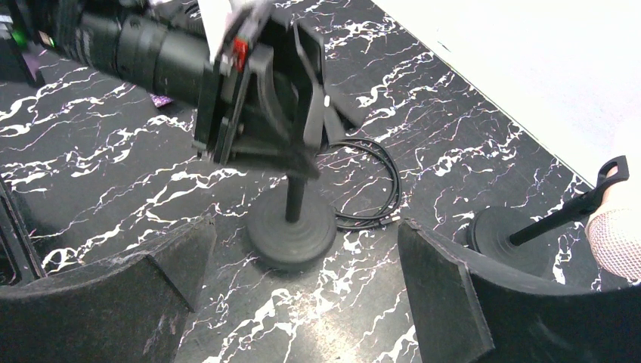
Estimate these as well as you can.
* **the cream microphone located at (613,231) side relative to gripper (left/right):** right
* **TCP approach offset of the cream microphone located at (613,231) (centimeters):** 3.5
